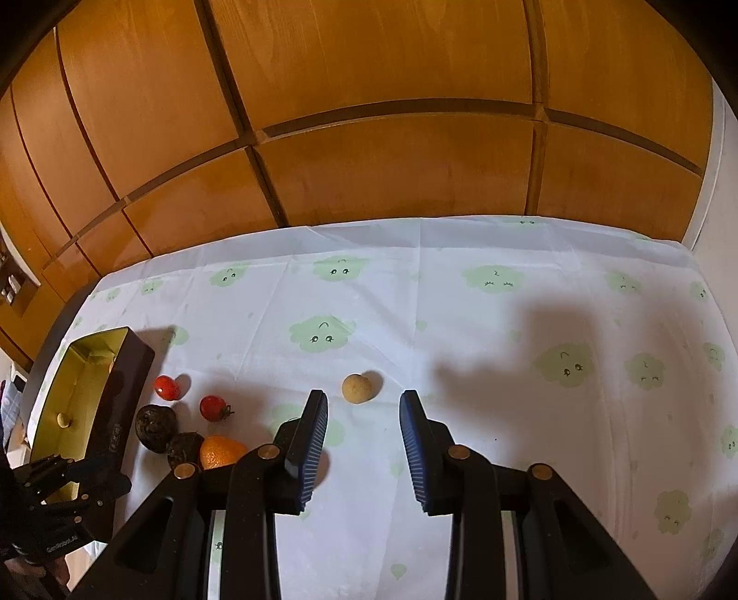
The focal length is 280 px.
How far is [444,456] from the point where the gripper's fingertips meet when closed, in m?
0.057

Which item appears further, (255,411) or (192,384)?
(192,384)

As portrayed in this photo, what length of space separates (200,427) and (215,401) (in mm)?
39

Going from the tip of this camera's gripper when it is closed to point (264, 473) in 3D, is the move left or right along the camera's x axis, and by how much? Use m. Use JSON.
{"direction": "left", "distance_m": 0.028}

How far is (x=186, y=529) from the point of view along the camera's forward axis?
0.042 meters

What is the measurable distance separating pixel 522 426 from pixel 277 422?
0.204 m

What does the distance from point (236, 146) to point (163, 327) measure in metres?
0.284

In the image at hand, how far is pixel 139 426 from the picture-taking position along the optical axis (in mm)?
200

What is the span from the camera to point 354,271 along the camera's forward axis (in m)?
0.327

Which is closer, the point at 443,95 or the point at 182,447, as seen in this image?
the point at 182,447

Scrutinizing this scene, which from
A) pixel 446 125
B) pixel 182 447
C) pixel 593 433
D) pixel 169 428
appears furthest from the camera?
pixel 446 125

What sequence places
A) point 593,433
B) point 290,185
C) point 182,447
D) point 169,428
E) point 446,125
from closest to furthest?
point 593,433, point 182,447, point 169,428, point 446,125, point 290,185

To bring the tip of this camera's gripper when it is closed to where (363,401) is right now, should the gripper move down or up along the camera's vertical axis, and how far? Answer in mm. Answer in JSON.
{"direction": "down", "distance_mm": 28}

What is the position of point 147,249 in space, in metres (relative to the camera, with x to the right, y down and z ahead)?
(-0.512, -0.172, 0.517)

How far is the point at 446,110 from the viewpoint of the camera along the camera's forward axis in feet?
0.850

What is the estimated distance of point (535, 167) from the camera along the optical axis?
285 mm

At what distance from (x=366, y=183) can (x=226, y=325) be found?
0.262m

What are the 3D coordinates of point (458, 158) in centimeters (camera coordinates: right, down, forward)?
(12.2, -21.1, 30.6)

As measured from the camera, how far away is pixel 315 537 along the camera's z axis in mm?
162

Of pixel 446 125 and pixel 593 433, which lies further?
pixel 446 125

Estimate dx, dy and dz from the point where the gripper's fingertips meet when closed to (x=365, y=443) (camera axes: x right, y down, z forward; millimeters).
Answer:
(1, 58, 76)

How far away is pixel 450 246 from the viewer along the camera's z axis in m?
0.325

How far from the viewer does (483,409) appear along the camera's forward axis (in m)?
0.204

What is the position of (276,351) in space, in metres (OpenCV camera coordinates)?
(-0.087, 0.030, 0.276)

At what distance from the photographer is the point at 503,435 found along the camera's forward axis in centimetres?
18.7

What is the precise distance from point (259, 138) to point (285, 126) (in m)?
0.046

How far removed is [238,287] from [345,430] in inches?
9.55
